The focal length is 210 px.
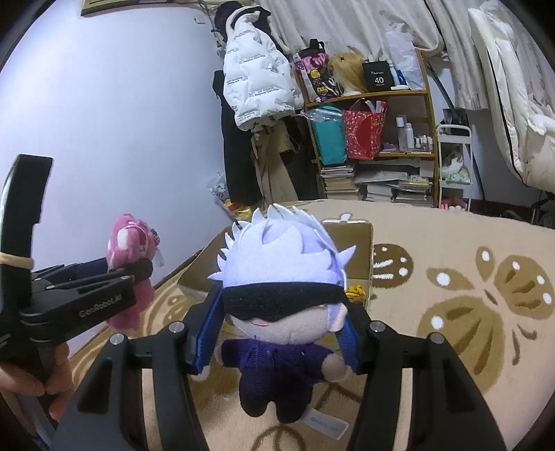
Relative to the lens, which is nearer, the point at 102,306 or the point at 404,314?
the point at 102,306

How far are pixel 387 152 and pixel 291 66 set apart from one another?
0.691 meters

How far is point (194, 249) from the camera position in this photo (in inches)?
51.86

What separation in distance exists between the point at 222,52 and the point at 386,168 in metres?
1.404

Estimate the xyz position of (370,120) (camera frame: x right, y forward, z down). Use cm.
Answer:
(44.4, 85.1, -52.1)

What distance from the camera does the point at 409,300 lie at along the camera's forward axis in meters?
0.263

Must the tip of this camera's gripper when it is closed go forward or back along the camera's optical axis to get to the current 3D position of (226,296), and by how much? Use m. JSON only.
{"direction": "back", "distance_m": 0.032}

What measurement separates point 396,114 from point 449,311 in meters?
1.166

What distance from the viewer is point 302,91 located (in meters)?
0.989

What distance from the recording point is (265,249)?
0.096 m

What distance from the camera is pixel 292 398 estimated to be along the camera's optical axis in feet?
0.256

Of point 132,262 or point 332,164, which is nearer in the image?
point 132,262

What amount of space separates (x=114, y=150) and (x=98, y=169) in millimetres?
135

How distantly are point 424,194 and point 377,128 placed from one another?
45.2 cm

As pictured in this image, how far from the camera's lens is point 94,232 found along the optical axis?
819mm

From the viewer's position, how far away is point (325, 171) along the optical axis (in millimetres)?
1175

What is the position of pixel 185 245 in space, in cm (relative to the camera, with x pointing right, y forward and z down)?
(-58.3, 126.2, 9.8)

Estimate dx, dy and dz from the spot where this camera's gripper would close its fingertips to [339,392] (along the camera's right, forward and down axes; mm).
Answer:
(72, 59, 153)

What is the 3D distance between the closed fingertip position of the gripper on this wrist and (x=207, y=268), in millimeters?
228

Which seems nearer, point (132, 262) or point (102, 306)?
point (102, 306)

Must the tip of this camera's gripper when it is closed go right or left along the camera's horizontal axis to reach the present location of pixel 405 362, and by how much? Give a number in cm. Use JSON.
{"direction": "right", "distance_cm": 4.7}

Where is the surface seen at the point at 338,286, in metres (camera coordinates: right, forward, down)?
(0.026, 0.087, 0.024)

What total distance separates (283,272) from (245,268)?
0.019m

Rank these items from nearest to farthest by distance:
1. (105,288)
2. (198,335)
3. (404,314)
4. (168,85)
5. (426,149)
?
1. (198,335)
2. (105,288)
3. (404,314)
4. (426,149)
5. (168,85)

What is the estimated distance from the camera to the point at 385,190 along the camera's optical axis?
108.3 centimetres

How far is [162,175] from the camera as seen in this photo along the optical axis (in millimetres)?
1080

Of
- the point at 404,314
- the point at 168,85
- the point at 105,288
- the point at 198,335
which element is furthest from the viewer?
the point at 168,85
